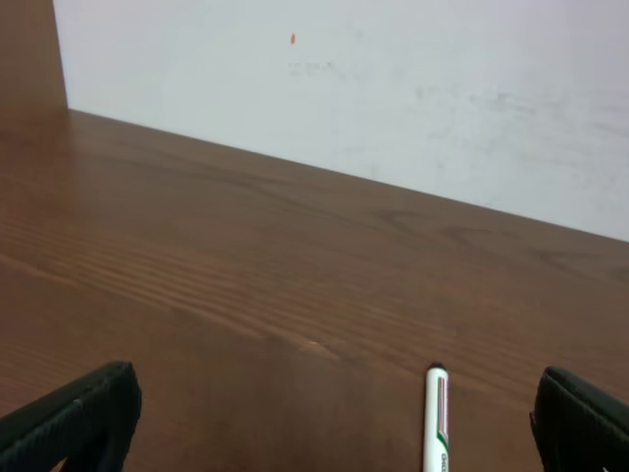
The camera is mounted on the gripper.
Prompt: What's the end-effector-frame vertical offset between the gripper's line and the marker, in cm?
Response: down by 15.5 centimetres

Prompt: how far sideways is the marker from the tool tip
Answer in cm.
Response: right by 6.5 centimetres

Prompt: What is the forward (approach-axis) distance from the jaw tips to the marker, in cm?
Response: 10.9 centimetres

